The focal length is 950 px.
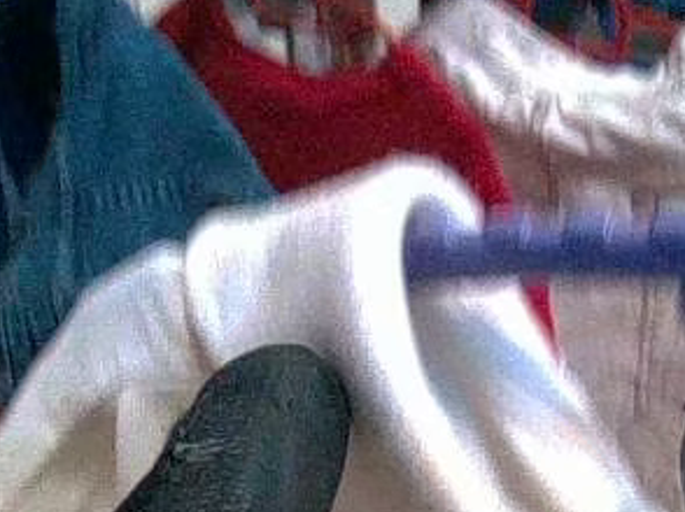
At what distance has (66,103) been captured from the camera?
46.9cm

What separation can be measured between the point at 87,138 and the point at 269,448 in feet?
1.354

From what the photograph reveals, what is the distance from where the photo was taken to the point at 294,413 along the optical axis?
8.4cm

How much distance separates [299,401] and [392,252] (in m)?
0.026

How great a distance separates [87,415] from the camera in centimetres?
14.1

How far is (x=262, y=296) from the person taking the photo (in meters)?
0.113

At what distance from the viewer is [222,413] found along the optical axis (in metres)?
0.083

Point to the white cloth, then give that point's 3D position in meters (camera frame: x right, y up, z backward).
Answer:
(455, 464), at (0.012, -0.023, -0.100)

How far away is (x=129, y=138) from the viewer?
46.3cm

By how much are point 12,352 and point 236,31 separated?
20.8 centimetres

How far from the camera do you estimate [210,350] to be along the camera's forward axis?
0.117 meters

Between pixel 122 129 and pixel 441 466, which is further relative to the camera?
pixel 122 129

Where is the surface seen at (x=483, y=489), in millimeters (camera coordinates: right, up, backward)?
(15, -26, -101)

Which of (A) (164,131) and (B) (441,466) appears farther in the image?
(A) (164,131)

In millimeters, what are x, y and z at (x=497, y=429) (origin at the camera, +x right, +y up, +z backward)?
(18, -20, -105)

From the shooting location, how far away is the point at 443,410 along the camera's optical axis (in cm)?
10.3

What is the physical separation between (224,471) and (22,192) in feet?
1.580
